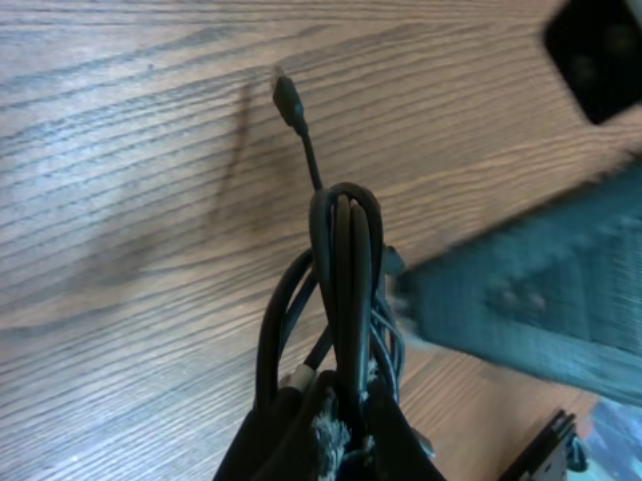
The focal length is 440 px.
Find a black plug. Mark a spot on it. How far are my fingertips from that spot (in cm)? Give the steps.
Where the fingertips would meet: pixel (354, 394), depth: about 9.5 cm
Black plug: pixel (286, 99), depth: about 27.4 cm
Forward = object depth - fingertip depth = 27.4 - 9.5 = 17.9 cm
Right of the fingertips: about -4.4 cm
Down from the fingertips: about -12.3 cm
Straight-line distance = sqrt(forward^2 + right^2 + down^2) = sqrt(17.9^2 + (-4.4)^2 + (-12.3)^2) = 22.2 cm
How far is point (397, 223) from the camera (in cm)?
35.3
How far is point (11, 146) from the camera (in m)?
0.193
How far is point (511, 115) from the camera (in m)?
0.440
